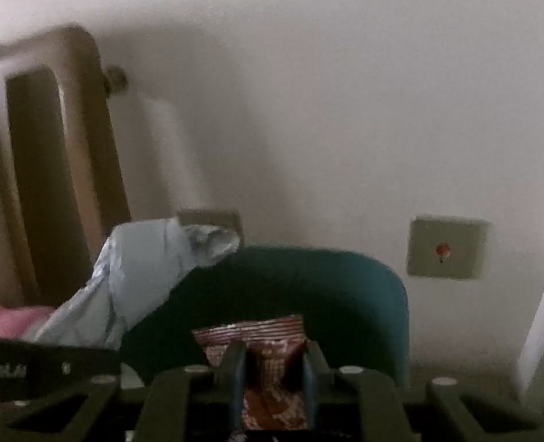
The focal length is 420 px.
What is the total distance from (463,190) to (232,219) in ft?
0.896

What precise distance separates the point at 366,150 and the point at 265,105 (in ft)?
0.378

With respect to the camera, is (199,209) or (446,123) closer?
(446,123)

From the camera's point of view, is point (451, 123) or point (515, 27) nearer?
point (515, 27)

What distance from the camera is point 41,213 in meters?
0.489

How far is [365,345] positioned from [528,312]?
0.280 m

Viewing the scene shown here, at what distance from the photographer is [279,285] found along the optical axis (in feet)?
1.216

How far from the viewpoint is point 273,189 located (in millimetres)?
489

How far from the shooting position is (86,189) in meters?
0.431

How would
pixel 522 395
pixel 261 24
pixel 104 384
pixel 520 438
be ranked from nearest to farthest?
1. pixel 520 438
2. pixel 104 384
3. pixel 261 24
4. pixel 522 395

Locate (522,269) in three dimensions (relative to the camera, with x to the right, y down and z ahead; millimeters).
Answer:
(301, 53, 450)

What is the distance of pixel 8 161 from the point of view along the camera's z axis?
44.9 cm

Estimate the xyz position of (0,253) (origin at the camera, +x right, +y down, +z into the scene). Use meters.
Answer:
(-0.368, 0.037, 0.498)

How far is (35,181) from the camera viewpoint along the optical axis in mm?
472

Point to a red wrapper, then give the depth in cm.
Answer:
[271, 369], 12.5 cm

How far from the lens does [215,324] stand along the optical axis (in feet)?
1.294

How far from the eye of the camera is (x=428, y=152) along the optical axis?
0.420 metres

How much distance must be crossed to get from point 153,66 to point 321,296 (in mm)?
305
